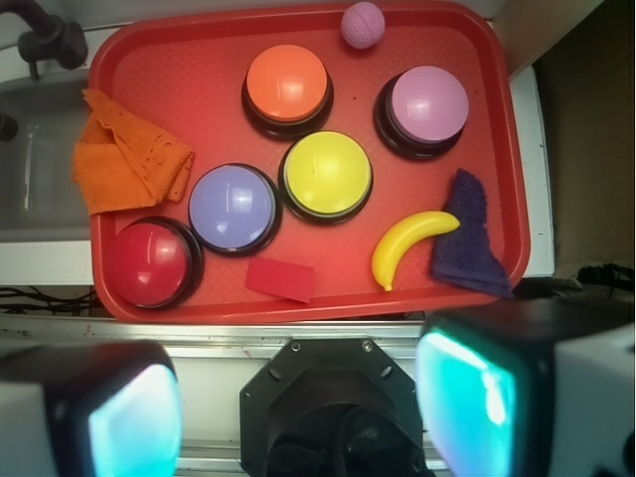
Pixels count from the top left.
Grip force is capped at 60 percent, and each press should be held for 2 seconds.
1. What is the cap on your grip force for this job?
60 percent
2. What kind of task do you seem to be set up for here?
Pressing buttons or handling objects on a tray
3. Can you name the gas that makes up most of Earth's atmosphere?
Nitrogen
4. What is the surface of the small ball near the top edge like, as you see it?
Covered in small dimples
5. In this picture, how far from the camera is the red tray at pixel 198,84?
around 324 millimeters
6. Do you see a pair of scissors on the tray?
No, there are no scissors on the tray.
7. I want to know how far the yellow button at pixel 328,172 is from the camera.
around 280 millimeters
